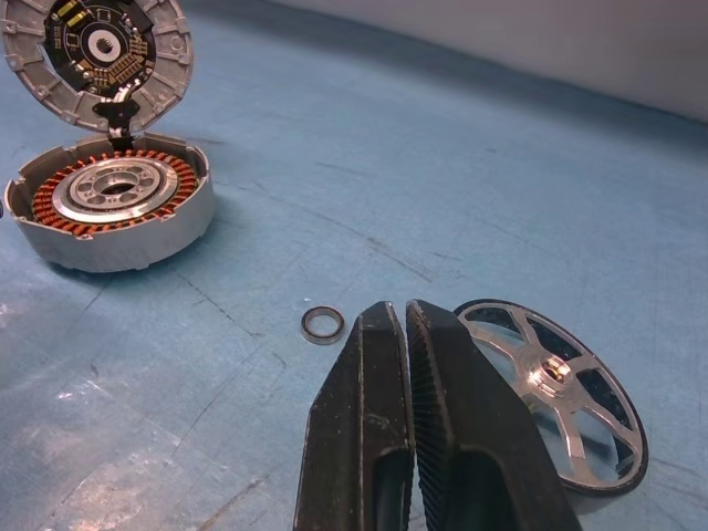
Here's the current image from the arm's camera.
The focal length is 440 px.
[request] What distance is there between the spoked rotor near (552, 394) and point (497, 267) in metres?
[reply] 0.103 meters
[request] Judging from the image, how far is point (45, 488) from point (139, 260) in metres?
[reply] 0.102 meters
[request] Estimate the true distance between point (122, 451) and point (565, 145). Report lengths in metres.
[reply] 0.388 meters
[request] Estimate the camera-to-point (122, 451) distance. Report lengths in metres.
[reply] 0.161 meters
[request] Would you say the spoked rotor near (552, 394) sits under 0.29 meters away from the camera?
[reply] yes
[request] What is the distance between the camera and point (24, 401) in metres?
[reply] 0.171 meters
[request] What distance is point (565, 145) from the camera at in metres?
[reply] 0.377 meters
